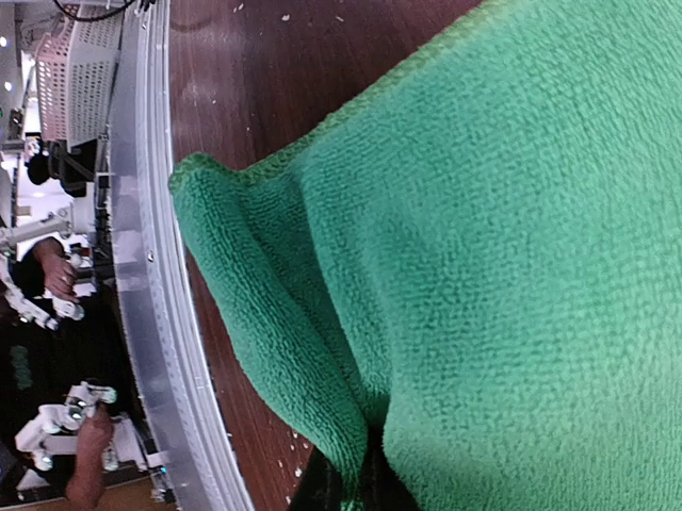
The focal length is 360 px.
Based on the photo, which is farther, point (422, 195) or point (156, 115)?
point (156, 115)

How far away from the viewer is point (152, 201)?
0.28m

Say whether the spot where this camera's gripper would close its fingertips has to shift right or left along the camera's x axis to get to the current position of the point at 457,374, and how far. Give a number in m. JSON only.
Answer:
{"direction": "right", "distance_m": 0.020}

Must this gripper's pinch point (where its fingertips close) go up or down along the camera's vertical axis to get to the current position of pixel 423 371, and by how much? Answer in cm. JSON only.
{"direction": "up", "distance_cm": 3.1}

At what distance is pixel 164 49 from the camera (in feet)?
0.83

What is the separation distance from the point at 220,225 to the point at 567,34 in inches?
3.41

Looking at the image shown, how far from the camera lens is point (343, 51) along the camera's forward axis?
9.4 centimetres

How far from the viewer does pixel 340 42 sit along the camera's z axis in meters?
0.09

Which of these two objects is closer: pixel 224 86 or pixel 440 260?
pixel 440 260

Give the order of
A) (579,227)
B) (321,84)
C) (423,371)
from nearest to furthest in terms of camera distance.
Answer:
(579,227) → (423,371) → (321,84)

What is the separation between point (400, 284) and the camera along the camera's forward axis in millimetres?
73

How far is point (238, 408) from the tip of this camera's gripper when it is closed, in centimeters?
11.4

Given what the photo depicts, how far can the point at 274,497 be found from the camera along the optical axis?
0.550 feet

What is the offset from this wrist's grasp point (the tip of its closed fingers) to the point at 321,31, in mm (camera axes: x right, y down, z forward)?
(-10, -125, 8)

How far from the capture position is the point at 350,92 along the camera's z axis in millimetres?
94

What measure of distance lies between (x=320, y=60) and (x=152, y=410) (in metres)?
0.59

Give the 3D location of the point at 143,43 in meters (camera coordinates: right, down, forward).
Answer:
(-0.240, -0.249, 0.331)

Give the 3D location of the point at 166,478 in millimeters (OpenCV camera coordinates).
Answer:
(-373, 469, 586)

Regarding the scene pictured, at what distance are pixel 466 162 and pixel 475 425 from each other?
0.164 ft

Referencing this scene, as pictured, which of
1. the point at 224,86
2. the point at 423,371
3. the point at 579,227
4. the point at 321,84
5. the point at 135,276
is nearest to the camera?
the point at 579,227

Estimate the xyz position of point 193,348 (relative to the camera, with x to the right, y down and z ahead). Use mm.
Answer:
(-108, 67, 234)

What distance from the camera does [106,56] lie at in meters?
0.54

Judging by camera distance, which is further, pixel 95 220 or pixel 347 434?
pixel 95 220

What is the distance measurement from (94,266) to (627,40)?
113.1 centimetres

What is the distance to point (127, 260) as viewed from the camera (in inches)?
17.89

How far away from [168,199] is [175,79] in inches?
3.57

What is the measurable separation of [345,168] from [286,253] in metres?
0.03
